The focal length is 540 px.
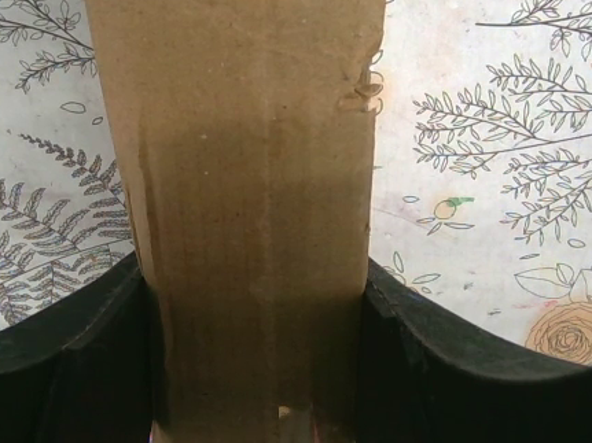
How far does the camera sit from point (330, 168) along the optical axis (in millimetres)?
100

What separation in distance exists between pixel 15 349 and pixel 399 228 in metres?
0.162

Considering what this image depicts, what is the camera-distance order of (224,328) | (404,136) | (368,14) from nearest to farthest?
(368,14) < (224,328) < (404,136)

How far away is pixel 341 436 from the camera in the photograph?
4.97 inches

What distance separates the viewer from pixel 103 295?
0.324 feet

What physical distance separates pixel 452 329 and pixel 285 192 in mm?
37

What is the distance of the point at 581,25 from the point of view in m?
0.186

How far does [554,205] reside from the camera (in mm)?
215

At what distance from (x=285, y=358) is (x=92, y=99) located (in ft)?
0.392

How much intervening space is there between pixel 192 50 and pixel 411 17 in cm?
11.4

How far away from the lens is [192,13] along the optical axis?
0.086 metres

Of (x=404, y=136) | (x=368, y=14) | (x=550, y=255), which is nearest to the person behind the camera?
(x=368, y=14)

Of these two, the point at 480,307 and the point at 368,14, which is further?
the point at 480,307

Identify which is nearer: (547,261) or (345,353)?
(345,353)

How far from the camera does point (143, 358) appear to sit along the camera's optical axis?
10.9 centimetres

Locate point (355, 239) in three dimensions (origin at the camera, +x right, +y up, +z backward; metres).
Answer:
(0.011, -0.003, -0.107)

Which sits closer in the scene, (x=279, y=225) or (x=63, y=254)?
(x=279, y=225)

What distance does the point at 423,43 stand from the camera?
18.4 cm

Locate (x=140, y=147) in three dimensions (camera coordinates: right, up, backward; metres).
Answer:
(-0.028, 0.013, -0.096)

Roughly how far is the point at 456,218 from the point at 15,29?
17.4 centimetres

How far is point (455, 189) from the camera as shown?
0.209m

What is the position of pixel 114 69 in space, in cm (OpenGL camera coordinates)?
(-3.1, 2.6, -9.0)

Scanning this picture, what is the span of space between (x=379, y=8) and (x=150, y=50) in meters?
0.040
